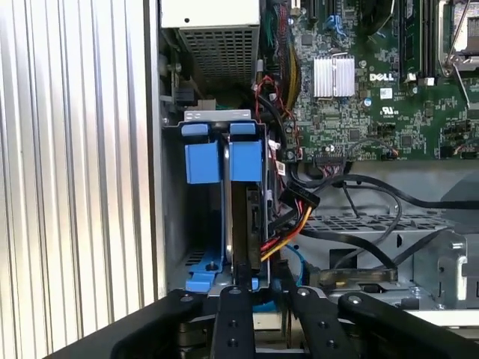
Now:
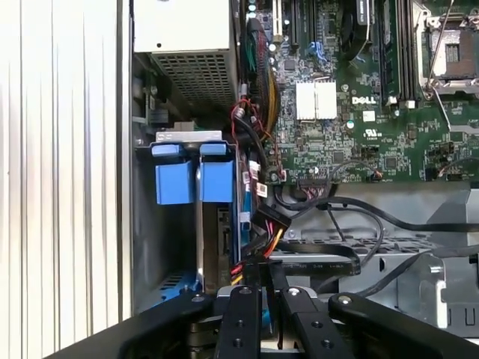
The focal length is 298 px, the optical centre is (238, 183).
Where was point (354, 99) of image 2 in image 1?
[372, 75]
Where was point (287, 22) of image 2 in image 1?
out of view
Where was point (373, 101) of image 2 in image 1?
[390, 78]
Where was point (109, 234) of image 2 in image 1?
[126, 212]
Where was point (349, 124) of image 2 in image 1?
[366, 102]
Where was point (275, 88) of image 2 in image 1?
[296, 65]
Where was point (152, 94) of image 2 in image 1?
[177, 72]
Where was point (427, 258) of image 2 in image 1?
[448, 235]
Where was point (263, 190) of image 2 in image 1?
[281, 168]
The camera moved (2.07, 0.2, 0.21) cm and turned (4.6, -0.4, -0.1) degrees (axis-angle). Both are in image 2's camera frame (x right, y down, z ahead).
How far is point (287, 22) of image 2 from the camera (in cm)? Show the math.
Match in image 1: out of view, so can't triangulate
Depth by eye ≈ 32.5 cm
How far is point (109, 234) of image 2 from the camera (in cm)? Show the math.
Match in image 1: (126, 212)
Lens distortion: small
With the camera's turn undone = (126, 212) rotated by (-4.6, 0.4, 0.1) degrees = (127, 236)
Shift in x = 127 - 109 = 18 px
Pixels from centre = 127 - 238 = -111 px
Depth = (focal length · move right - pixels from centre · move ahead) / shift = (298 · 2.07 - (-111) · 0.21) / 18 = (616.86 - (-23.31)) / 18 = 640.17 / 18 = 35.6 cm
